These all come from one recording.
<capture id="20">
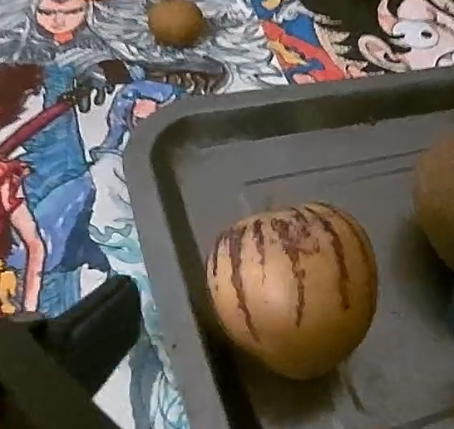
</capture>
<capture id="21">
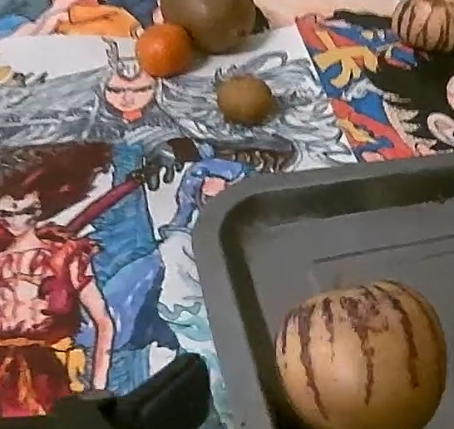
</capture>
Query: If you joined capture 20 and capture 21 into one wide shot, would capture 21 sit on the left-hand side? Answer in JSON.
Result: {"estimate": "yes"}
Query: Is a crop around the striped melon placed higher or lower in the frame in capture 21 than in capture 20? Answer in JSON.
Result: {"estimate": "lower"}
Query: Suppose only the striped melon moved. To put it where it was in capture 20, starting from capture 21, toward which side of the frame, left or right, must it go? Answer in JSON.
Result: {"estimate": "left"}
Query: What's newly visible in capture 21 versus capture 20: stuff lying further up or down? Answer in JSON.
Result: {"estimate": "up"}
